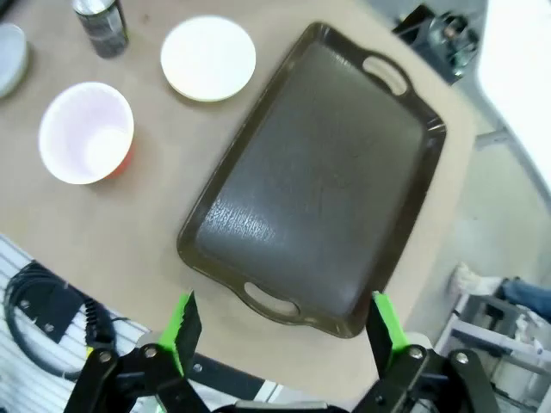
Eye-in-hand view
Depth to the spot at pixel (x=231, y=138), please. Give it in millimetres. Digits only. 386
Depth to the spot at pixel (x=126, y=105), please. Give it in millimetres. Digits only. 251
Depth to the spot at pixel (x=270, y=67), please. Give it in millimetres. Digits only. 399
